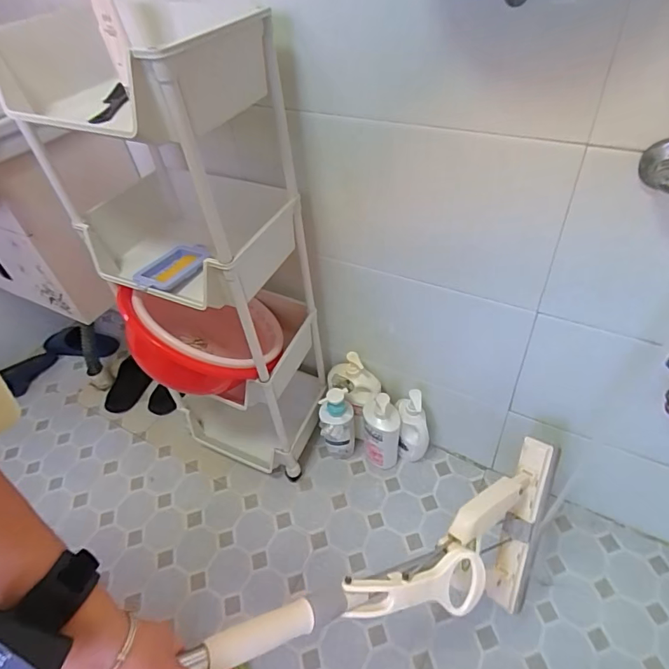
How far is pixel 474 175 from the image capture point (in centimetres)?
64.1

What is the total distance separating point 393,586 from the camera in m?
0.557

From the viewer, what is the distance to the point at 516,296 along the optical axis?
753 millimetres

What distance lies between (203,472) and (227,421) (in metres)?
0.136

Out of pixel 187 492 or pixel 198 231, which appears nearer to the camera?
pixel 198 231

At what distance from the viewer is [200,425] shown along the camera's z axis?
3.966ft

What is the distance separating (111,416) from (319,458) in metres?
0.612

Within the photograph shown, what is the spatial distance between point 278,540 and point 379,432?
342 millimetres

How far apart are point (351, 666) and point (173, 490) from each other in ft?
1.846

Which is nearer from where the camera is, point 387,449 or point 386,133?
point 386,133

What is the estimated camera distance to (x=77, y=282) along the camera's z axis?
934 mm

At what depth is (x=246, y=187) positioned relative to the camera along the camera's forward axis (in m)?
0.808

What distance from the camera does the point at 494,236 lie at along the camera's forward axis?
2.328 ft

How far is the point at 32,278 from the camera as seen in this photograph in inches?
39.35

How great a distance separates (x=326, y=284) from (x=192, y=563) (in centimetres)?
69.0

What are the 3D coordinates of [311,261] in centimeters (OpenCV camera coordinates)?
(-4.8, -16.0, 94.5)

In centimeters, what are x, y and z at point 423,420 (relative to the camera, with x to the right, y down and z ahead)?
(21.0, 19.8, 104.4)

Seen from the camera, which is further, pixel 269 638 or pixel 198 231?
pixel 198 231

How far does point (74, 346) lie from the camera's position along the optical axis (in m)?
1.459

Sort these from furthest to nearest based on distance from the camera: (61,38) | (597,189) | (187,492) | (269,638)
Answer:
(187,492)
(61,38)
(597,189)
(269,638)

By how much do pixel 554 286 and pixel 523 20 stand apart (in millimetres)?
388

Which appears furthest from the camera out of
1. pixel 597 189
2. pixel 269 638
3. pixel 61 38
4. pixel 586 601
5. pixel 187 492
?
pixel 187 492

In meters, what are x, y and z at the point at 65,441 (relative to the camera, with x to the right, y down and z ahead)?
(-0.722, 0.285, 1.245)
